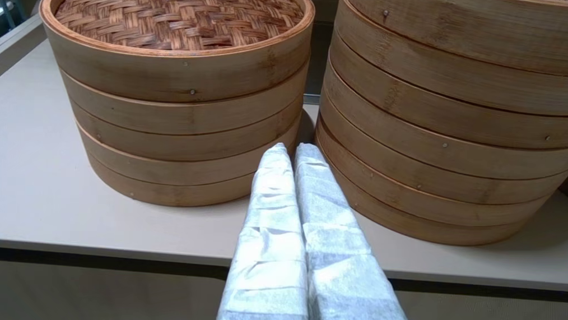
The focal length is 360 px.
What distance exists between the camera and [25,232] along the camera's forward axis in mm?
306

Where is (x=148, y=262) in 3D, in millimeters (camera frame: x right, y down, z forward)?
(-127, 96, 330)

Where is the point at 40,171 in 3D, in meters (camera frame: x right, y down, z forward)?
(-0.253, 0.012, 0.359)

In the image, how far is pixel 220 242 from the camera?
12.91 inches

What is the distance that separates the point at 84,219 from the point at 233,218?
0.453 ft

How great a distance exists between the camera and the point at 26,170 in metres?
0.36

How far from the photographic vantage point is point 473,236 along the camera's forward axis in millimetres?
354

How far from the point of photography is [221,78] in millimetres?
269

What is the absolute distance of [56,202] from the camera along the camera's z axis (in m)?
0.33

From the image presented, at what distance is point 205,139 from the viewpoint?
30.3cm

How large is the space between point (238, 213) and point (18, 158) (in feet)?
0.81

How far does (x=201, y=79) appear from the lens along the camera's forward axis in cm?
26.4

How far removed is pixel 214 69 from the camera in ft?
0.87

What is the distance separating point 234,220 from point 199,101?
0.417 ft

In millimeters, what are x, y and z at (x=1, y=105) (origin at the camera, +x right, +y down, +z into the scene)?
(-354, -69, 430)
